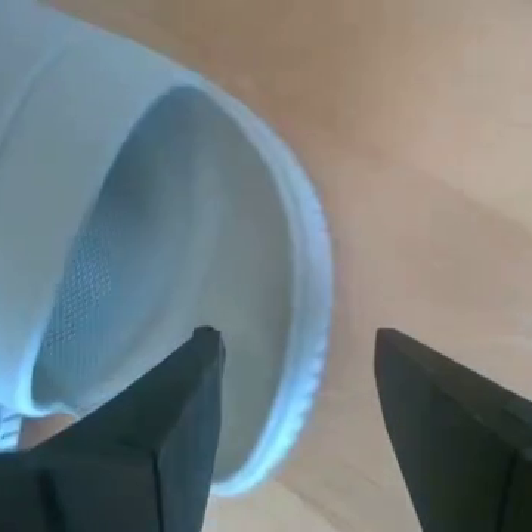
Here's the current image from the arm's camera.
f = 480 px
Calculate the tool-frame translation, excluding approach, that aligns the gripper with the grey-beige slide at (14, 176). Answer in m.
left by 0.06 and up by 0.04
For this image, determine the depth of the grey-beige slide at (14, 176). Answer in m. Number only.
0.10
